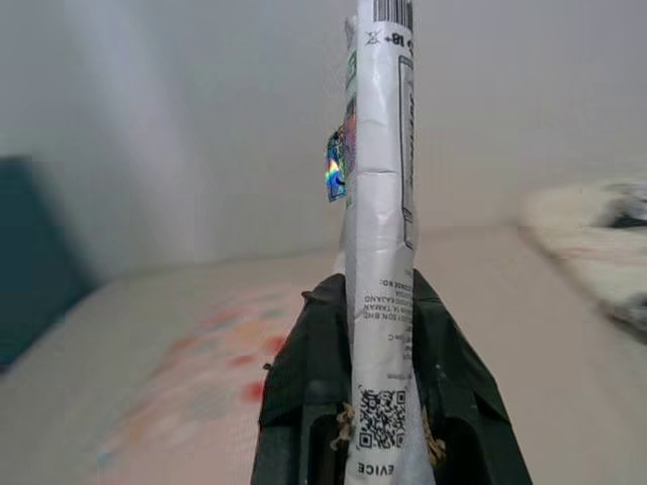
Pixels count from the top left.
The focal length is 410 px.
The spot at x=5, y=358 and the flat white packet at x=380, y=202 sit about 116.3 centimeters from each other.
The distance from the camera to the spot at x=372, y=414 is 6.9 centimeters.
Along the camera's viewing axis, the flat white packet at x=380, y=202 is 8.0 centimeters out.
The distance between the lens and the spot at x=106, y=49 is 89.3 centimeters.
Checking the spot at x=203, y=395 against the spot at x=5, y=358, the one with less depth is the spot at x=203, y=395.
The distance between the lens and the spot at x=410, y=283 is 7.8 centimeters.
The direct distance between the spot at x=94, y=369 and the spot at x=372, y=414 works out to 94.2 centimeters.
